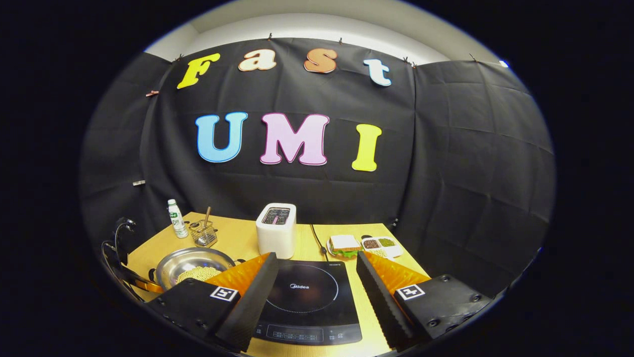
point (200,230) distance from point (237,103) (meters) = 0.764
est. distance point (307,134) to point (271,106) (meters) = 0.284
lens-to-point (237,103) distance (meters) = 0.754
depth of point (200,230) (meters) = 0.458
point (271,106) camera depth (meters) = 0.806
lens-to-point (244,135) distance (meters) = 0.808
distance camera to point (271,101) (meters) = 0.801
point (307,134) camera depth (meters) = 0.871
